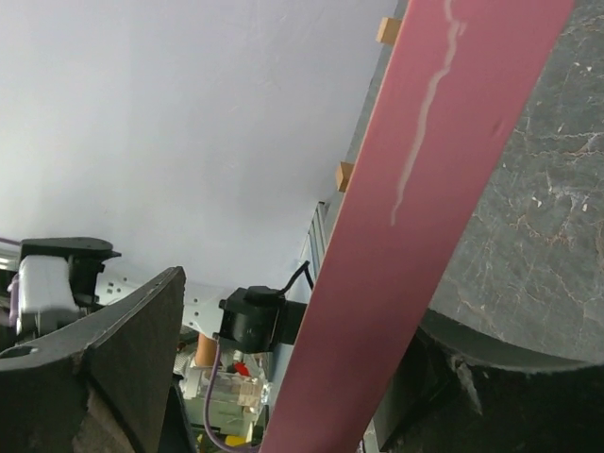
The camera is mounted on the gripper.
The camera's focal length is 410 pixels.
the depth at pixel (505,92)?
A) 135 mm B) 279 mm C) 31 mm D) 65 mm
D)
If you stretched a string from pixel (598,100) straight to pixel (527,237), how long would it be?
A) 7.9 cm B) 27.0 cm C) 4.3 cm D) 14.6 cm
A)
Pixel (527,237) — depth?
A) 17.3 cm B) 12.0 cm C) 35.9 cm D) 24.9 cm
D)
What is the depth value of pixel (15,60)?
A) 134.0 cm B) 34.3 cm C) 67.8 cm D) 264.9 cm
C)
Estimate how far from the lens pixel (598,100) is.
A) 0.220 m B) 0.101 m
A)
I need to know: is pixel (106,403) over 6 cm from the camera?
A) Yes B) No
A)
